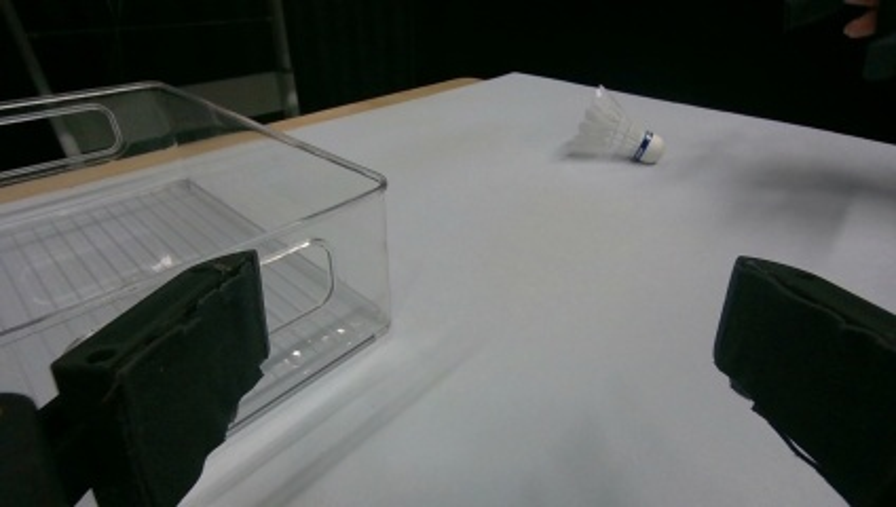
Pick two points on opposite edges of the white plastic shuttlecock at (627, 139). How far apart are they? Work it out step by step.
True span ≈ 7.3 cm
Opposite edges: (584, 118), (658, 155)
Apparent span = √((658 − 584)² + (155 − 118)²) = 83 px
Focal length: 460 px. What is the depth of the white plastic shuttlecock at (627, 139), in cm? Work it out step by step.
Depth = focal length × true span ÷ apparent span = 460 × 7.3 ÷ 83 = 40.5 cm
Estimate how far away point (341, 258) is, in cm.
18.1
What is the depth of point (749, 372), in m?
0.08
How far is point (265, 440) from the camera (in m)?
0.17
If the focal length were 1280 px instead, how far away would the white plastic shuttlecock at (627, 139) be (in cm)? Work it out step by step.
Depth = focal length × true span ÷ apparent span = 1280 × 7.3 ÷ 83 = 112.6 cm
